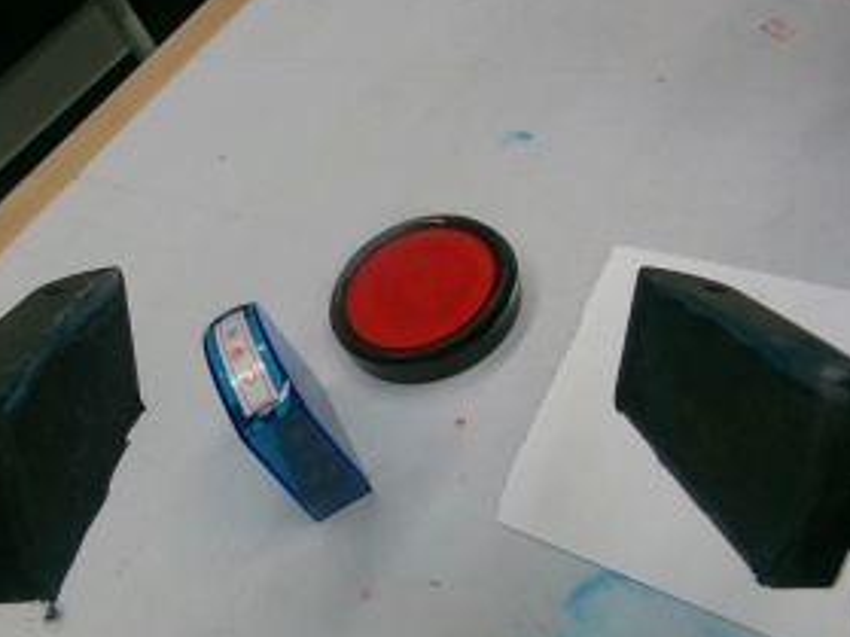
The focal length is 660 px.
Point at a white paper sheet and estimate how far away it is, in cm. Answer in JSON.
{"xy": [592, 498], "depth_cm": 18.4}
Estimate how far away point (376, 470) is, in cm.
21.5
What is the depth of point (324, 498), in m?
0.20
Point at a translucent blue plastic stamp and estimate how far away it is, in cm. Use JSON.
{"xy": [269, 388], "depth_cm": 17.6}
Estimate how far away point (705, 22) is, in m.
0.28
